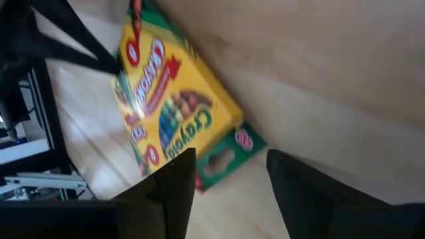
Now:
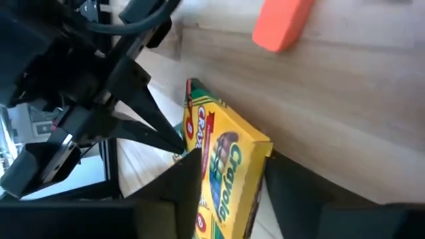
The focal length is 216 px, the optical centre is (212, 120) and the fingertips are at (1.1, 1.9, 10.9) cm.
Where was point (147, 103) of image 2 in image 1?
[64, 11]
